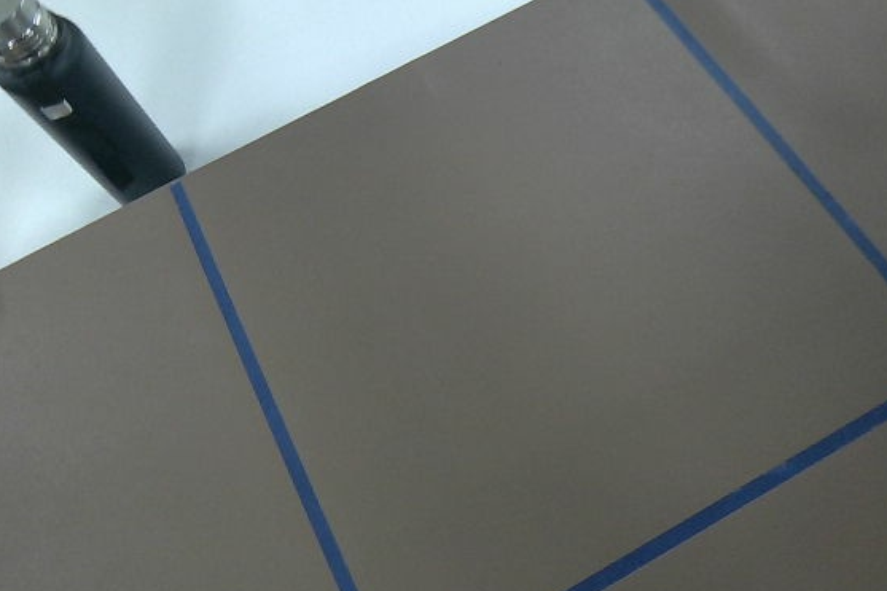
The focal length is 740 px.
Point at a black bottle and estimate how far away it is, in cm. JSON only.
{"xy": [45, 61], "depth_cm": 52.4}
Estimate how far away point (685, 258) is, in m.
0.505
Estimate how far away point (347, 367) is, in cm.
50.1
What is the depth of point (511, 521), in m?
0.453
